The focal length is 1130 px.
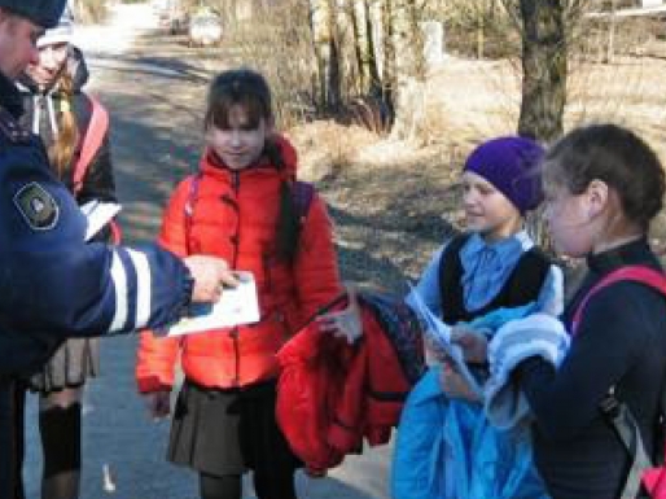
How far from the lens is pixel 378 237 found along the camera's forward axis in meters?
10.9

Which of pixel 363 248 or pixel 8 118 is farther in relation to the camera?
pixel 363 248

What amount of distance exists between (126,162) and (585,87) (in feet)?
31.9

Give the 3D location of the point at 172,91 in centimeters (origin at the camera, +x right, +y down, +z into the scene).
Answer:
(-467, -461, 3247)

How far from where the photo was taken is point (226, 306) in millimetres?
2824

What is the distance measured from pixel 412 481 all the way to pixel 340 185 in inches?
456

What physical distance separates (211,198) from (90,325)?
48.5 inches

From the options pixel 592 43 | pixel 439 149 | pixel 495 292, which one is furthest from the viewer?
pixel 439 149

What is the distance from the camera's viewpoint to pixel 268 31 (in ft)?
60.9

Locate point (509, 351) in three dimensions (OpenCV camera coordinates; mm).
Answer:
(406, 235, 2639)

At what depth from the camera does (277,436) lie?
3.55m

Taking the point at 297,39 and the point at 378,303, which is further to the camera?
the point at 297,39

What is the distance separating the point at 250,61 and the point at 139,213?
22.2ft

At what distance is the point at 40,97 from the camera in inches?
144

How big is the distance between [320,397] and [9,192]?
1.38 m

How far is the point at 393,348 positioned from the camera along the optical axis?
3.32 meters

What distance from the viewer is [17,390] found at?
3306 millimetres

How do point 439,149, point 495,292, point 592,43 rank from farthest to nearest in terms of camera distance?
point 439,149 → point 592,43 → point 495,292

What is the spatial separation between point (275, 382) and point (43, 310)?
55.5 inches

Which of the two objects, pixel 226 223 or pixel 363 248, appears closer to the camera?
pixel 226 223

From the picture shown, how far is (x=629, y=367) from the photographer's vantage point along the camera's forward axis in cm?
245

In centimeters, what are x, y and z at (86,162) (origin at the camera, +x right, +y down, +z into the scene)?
(-83, -29, 375)

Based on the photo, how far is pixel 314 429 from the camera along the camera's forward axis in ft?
10.8
